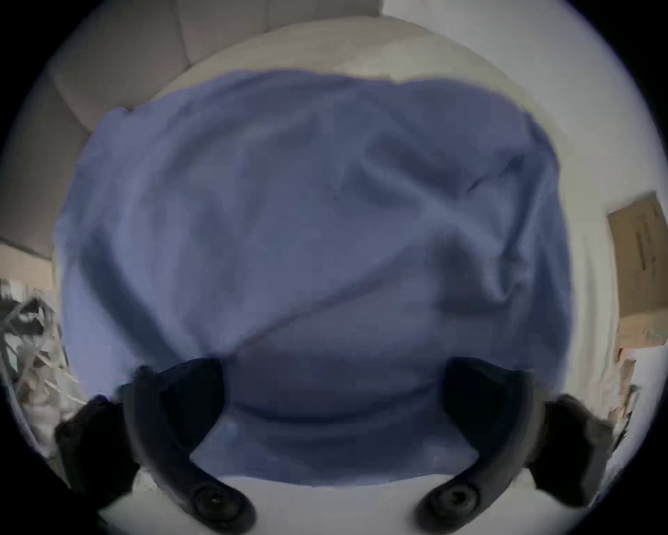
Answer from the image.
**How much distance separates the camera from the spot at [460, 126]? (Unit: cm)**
10

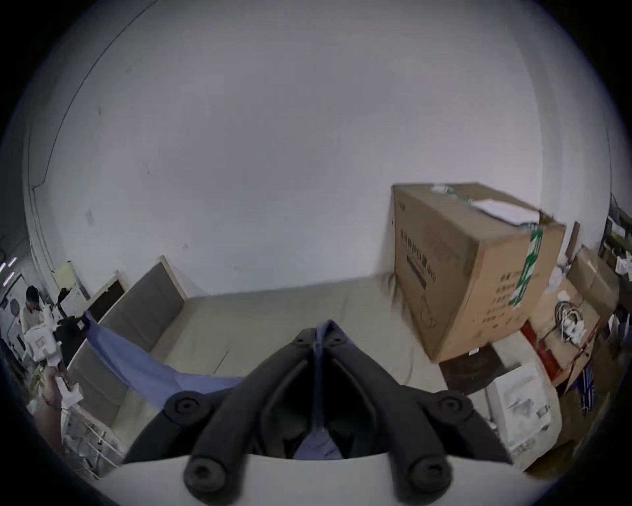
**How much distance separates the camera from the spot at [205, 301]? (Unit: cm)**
114

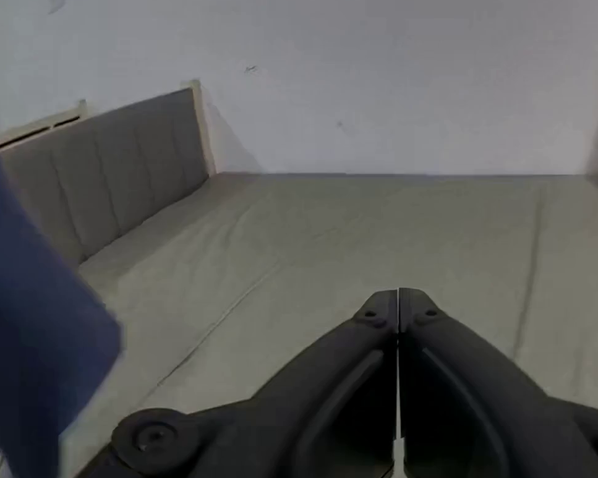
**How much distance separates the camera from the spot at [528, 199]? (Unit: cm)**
80

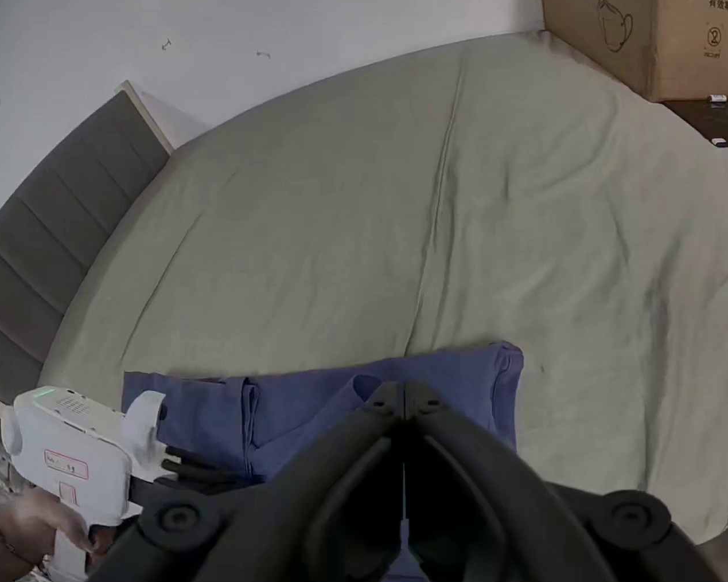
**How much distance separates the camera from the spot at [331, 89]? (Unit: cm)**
82

